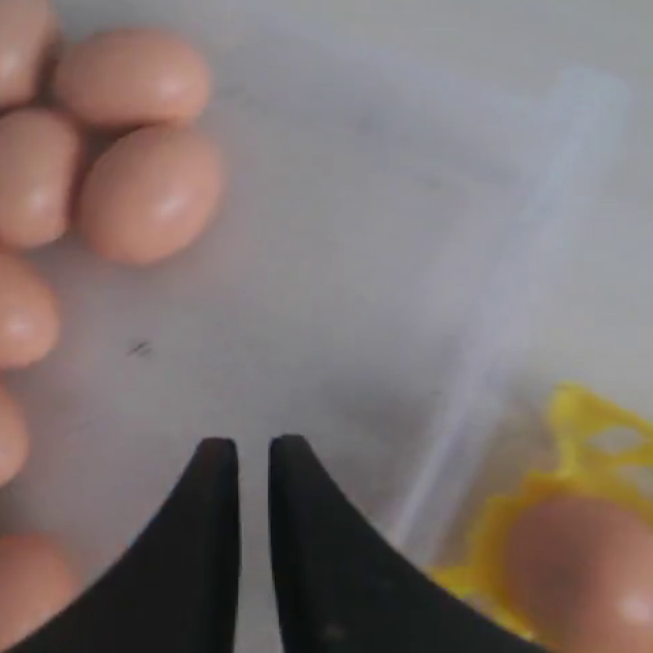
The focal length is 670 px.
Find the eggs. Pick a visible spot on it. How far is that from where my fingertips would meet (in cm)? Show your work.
Where the fingertips would meet: pixel (253, 488), depth ≈ 12.0 cm
Eggs: pixel (150, 192), depth ≈ 21.7 cm
Forward = object depth - fingertip depth = 21.7 - 12.0 = 9.7 cm
Right of the fingertips ≈ -3.2 cm
Down from the fingertips ≈ -6.9 cm
Distance = sqrt(forward^2 + right^2 + down^2) = sqrt(9.7^2 + (-3.2)^2 + (-6.9)^2) = 12.3 cm
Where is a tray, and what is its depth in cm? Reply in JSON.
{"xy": [595, 423], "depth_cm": 21.6}
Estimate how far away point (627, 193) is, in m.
0.251
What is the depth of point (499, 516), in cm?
19.9
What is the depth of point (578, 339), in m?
0.239
